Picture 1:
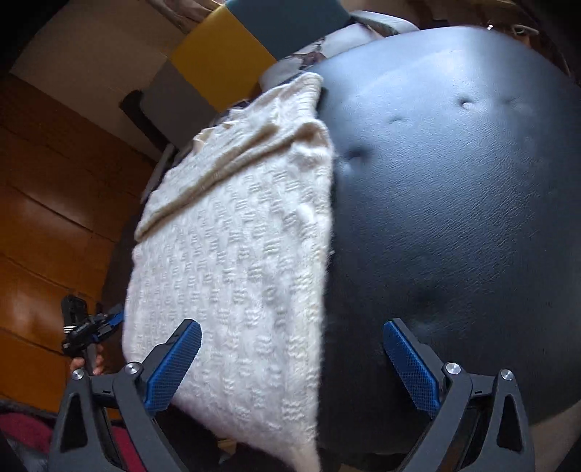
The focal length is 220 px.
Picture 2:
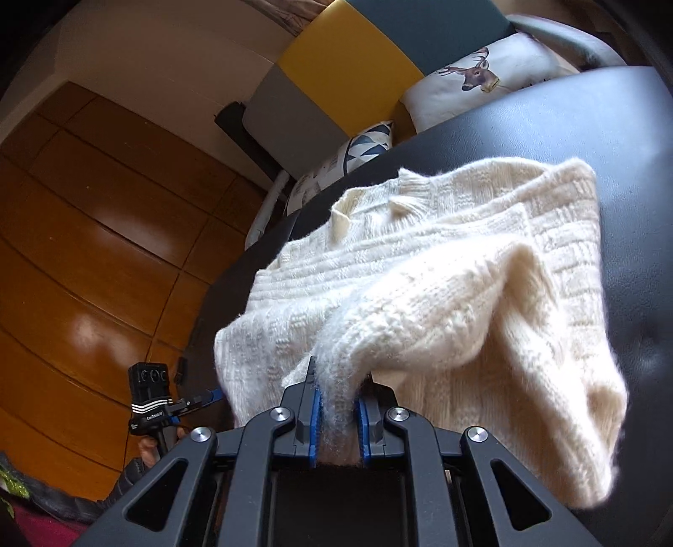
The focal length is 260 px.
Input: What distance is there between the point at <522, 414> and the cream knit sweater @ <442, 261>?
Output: 96 mm.
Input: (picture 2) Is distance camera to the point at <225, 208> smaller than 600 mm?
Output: No.
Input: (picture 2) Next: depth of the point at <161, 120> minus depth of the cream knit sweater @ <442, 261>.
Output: 955 mm.
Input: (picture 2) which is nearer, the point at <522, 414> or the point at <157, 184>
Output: The point at <522, 414>.
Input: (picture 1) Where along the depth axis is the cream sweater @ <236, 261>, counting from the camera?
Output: 208 mm.
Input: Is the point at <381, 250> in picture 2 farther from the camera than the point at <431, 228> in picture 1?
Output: Yes.
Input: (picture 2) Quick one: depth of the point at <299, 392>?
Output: 100 mm.
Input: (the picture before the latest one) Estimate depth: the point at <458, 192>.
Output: 107 mm.
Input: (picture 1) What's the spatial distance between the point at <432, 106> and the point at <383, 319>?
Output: 180 mm.
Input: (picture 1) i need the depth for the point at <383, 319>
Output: 116 mm.
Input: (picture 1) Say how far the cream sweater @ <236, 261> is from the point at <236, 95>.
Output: 1013 mm.
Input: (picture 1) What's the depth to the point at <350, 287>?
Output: 136 mm.
